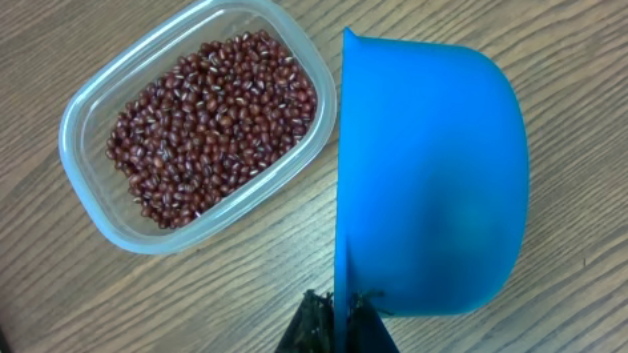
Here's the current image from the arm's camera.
**Question:** Which one's nearer, the beans at x=213, y=124 or the blue scoop at x=431, y=177?
**Answer:** blue scoop

**Question:** Of the spot at pixel x=383, y=236 and the spot at pixel x=182, y=277, which sits deeper in the scene?
**Answer:** spot at pixel x=182, y=277

**Question:** The blue scoop at x=431, y=177 to the spot at pixel x=48, y=264, how far, in millimeters?
**Answer:** 345

**Question:** Please determine how far apart the beans at x=213, y=124 and the spot at pixel x=31, y=192 are. (in millimeters)
**Answer:** 182

**Question:** Quick one: depth of the spot at pixel x=627, y=80, in millimeters?
**Answer:** 273

**Question:** Between the spot at pixel x=69, y=235 and the spot at pixel x=182, y=277, how far is it, in millimeters?
**Answer:** 97

**Question:** Along the viewing direction, how far away is the spot at pixel x=48, y=264, in millimeters?
**Answer:** 345

**Question:** Depth of the spot at pixel x=390, y=92 from the viewer, in millimeters?
**Answer:** 97

